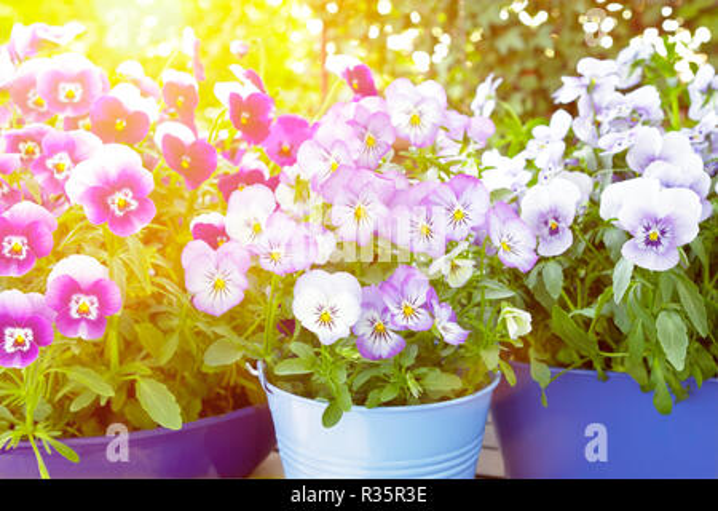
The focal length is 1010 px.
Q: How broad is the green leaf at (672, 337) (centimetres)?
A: 1.5 centimetres
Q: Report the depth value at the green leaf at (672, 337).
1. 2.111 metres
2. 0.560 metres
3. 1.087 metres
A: 2.
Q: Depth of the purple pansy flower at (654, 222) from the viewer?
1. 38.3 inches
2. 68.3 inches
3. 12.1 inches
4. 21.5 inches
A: 4.
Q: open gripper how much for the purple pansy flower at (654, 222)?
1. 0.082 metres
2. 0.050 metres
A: 2.
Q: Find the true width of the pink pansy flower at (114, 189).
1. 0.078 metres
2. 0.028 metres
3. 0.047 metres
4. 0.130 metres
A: 3.
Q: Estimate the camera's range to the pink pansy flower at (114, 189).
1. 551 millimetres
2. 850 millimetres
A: 1.
